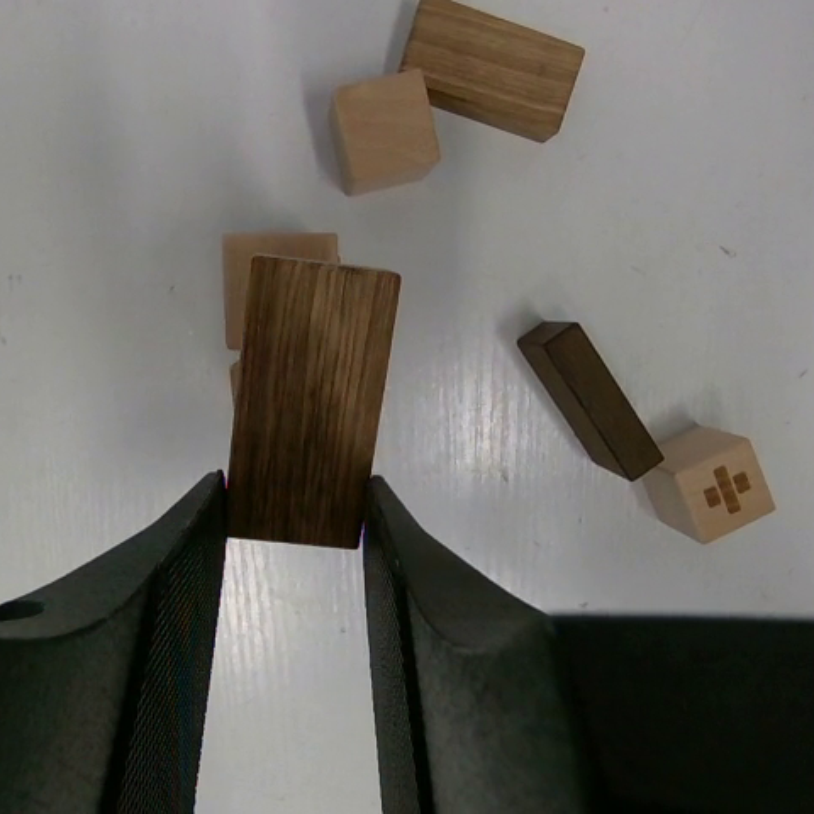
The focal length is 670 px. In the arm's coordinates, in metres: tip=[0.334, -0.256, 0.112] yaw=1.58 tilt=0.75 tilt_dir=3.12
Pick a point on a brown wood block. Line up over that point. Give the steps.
Brown wood block: at (312, 397)
Going straight down, the gripper lands at: (295, 490)
Offset right in the picture ≈ 0.004 m
Offset up in the picture ≈ 0.022 m
Picture right, in the arm's axes = (cos(yaw), sin(yaw)) = (cos(1.58), sin(1.58)) = (-0.009, 1.000)
Picture up, in the arm's axes = (-sin(yaw), cos(yaw)) = (-1.000, -0.009)
Move = offset right * picture right + offset up * picture up = 0.004 * (-0.009, 1.000) + 0.022 * (-1.000, -0.009) = (-0.022, 0.004) m
Target = tip + move = (0.334, -0.256) + (-0.022, 0.004) = (0.312, -0.252) m
Length of the move = sqrt((-0.022)^2 + 0.004^2) = 0.022 m
Lined up to begin with (within 0.02 m)? 0.022 >= 0.02, so no
